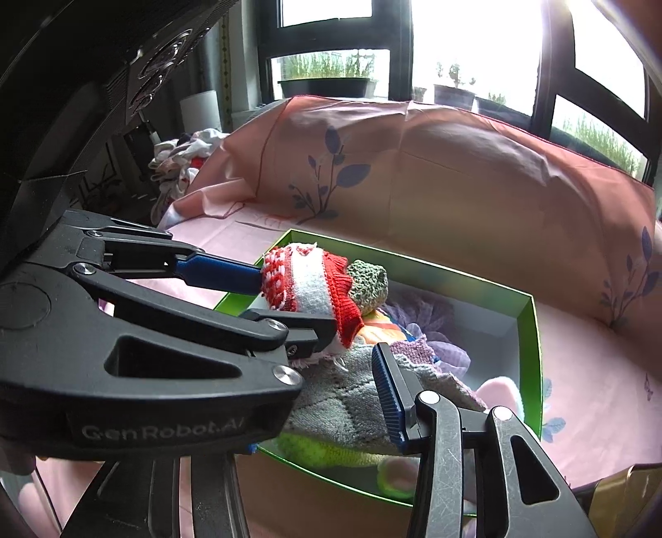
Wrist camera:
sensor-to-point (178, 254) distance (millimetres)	113
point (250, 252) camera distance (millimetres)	360
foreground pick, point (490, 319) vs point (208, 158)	point (490, 319)
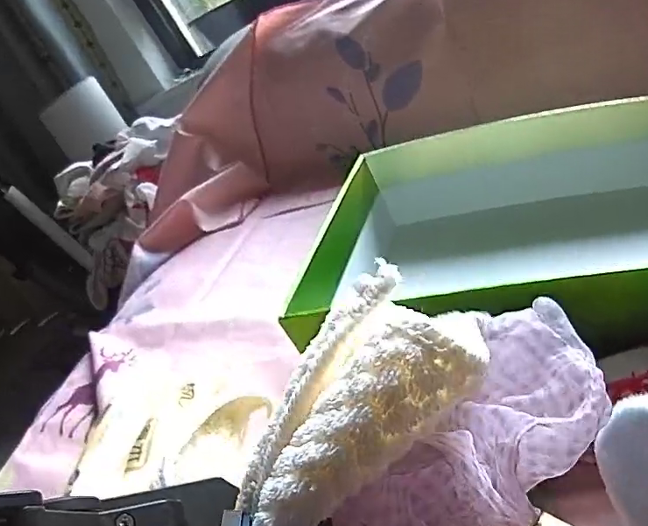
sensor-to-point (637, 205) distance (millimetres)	352
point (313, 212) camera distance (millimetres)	561
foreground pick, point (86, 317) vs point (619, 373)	point (619, 373)
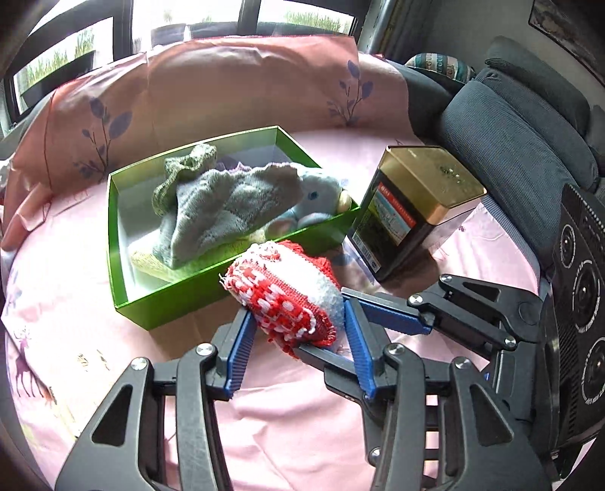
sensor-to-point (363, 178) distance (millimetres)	406
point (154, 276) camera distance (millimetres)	218
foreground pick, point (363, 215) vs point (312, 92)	point (363, 215)
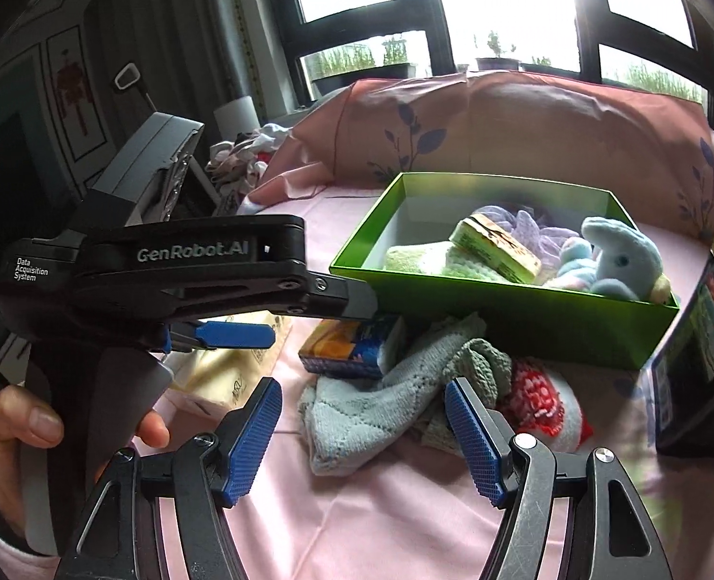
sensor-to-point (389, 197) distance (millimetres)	318
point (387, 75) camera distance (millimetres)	1005
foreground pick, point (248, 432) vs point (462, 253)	point (248, 432)
